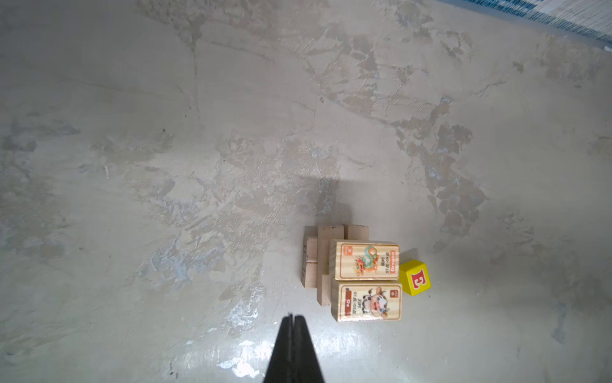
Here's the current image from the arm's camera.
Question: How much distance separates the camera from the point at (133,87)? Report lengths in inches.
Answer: 8.6 inches

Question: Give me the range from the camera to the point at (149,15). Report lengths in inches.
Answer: 8.9 inches

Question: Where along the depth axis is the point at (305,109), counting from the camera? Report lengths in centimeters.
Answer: 25.7 centimeters

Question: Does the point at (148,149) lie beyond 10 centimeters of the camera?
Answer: yep

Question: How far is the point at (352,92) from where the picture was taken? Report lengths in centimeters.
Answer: 27.3 centimeters

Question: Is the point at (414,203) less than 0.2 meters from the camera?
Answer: nope

